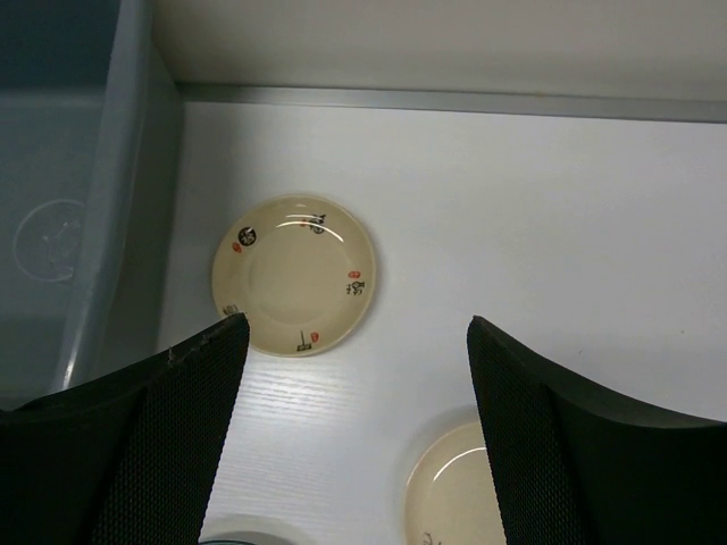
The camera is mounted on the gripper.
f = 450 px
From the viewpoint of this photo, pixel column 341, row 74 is 45 cm away.
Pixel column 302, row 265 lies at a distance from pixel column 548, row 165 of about 26 cm.
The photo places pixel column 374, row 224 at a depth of 43 cm.
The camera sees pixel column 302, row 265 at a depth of 42 cm.
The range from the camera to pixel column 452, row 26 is 38 cm.
